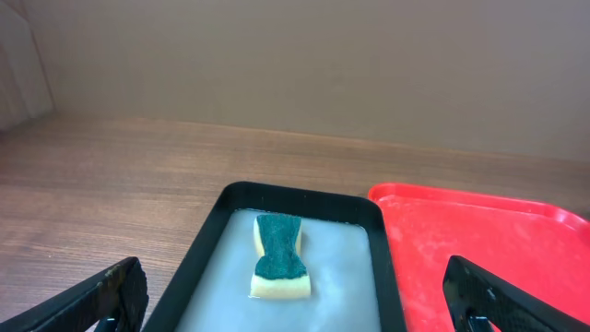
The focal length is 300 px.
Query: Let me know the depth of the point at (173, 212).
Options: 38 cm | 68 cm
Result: 38 cm
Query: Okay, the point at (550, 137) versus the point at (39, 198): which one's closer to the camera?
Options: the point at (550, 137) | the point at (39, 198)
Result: the point at (39, 198)
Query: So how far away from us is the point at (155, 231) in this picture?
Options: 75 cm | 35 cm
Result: 35 cm
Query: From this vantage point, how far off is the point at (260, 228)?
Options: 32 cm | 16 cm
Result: 32 cm
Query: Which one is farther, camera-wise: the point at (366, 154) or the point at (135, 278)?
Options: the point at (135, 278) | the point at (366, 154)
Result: the point at (366, 154)
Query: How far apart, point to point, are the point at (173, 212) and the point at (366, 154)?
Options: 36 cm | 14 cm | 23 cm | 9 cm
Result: 36 cm
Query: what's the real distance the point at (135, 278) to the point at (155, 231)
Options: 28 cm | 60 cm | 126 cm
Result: 28 cm
